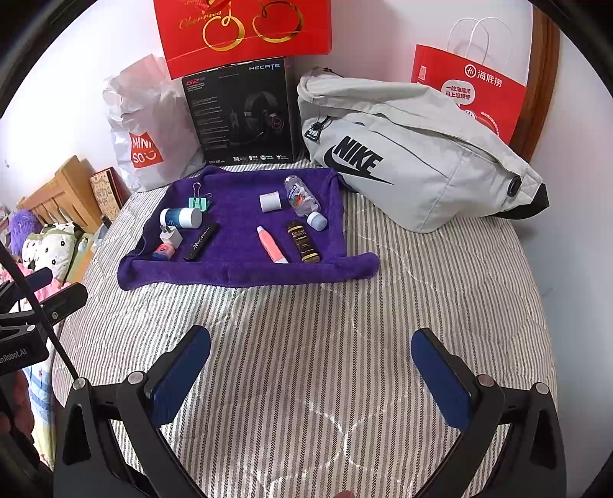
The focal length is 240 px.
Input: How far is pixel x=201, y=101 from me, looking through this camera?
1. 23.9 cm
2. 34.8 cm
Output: 2
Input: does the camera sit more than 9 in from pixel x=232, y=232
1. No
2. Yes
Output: 2
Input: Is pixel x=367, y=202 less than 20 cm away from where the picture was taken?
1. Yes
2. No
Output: 2
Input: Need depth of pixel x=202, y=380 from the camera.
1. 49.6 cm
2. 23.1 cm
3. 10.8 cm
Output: 2
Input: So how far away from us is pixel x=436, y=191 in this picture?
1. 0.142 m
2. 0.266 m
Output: 2
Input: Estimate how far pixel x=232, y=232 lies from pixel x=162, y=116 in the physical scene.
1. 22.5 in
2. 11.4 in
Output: 2
